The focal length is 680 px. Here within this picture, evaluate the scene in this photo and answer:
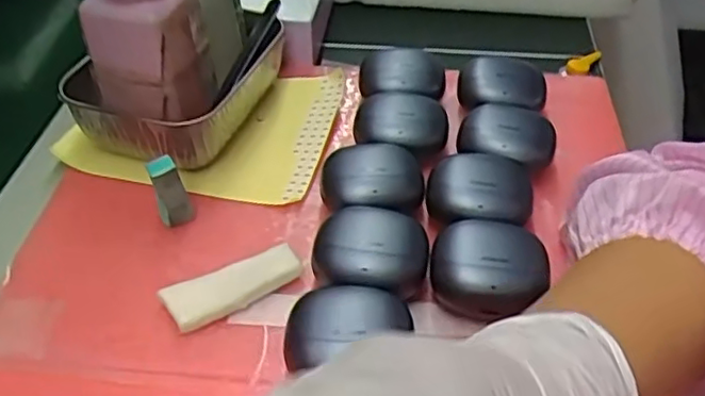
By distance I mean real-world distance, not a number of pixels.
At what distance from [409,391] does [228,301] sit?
0.622 feet

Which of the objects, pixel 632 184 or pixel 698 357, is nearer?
pixel 698 357

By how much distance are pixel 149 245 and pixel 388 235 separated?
132 millimetres

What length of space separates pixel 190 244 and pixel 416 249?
12.5 cm

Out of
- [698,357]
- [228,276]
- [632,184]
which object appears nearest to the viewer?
[698,357]

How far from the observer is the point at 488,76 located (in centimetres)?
43.8

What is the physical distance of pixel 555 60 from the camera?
512mm

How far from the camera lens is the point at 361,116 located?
1.386 ft

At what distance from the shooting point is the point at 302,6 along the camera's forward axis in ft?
1.829

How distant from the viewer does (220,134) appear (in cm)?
40.0

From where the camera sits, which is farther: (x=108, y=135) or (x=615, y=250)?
(x=108, y=135)

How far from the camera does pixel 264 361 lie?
1.035 feet

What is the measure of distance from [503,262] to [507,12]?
0.999 feet

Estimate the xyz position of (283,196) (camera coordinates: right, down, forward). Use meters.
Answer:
(-0.040, -0.001, 0.392)

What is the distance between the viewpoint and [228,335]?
327 millimetres

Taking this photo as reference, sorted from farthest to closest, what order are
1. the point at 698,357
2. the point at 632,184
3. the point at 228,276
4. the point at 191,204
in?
1. the point at 191,204
2. the point at 228,276
3. the point at 632,184
4. the point at 698,357

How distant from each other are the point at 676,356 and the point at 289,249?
7.35 inches

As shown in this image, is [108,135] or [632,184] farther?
[108,135]

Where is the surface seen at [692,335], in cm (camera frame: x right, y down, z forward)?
(13.7, 5.5, 27.3)

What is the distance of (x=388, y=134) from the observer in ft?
1.317

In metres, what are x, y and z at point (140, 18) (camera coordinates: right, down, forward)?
(-0.108, -0.091, 0.343)

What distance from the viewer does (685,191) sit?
28.8 cm

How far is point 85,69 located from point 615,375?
12.65 inches
